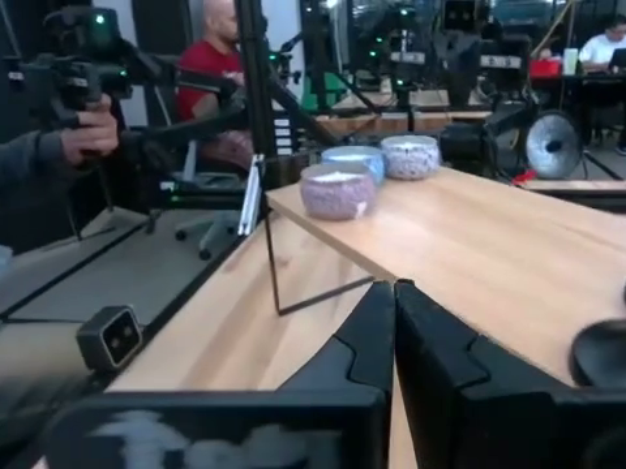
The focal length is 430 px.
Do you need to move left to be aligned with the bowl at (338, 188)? Yes.
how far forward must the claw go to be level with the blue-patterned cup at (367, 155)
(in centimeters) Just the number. 31.2
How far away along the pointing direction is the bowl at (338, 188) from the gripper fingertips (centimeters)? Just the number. 22.7
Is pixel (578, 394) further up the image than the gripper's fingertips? No.
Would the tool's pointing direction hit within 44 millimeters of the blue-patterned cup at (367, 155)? Yes.
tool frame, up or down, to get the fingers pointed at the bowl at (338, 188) down
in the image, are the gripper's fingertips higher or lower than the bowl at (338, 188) Lower.
